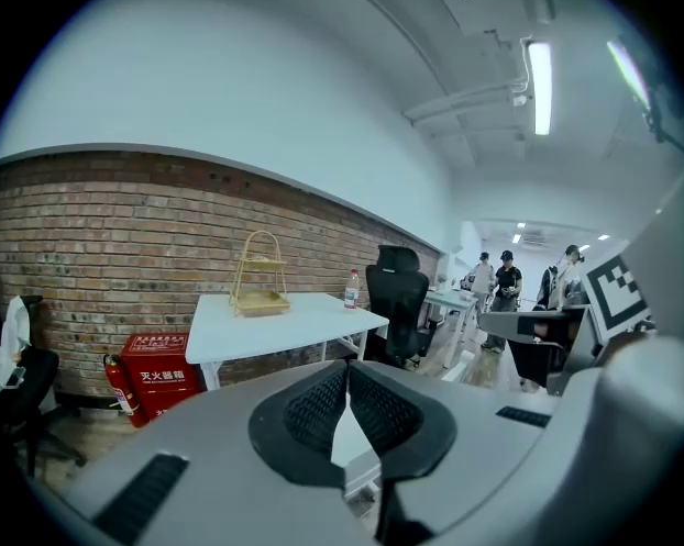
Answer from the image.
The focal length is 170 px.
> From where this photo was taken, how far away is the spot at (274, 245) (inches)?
38.3 inches
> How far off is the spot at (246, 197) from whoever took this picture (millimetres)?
824 millimetres
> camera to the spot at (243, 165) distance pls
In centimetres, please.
68.7 centimetres
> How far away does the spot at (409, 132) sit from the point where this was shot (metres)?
1.513 metres
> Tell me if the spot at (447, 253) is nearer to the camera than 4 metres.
yes
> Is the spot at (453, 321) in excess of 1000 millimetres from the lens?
yes
